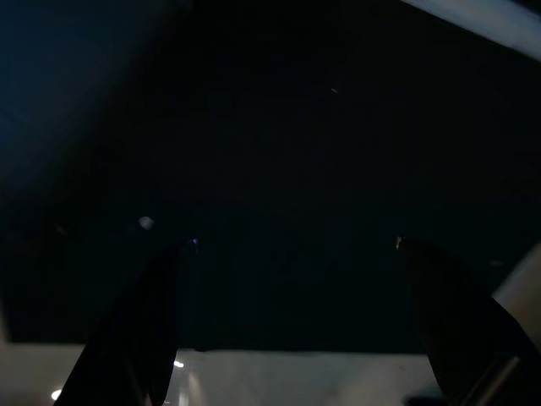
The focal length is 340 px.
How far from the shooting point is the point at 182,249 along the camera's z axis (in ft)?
0.32

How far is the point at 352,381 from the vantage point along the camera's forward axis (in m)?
0.78

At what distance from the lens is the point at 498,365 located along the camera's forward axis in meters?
0.07

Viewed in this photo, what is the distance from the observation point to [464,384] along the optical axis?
2.86 inches

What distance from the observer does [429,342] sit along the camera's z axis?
3.47 inches

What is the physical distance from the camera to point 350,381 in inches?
30.78
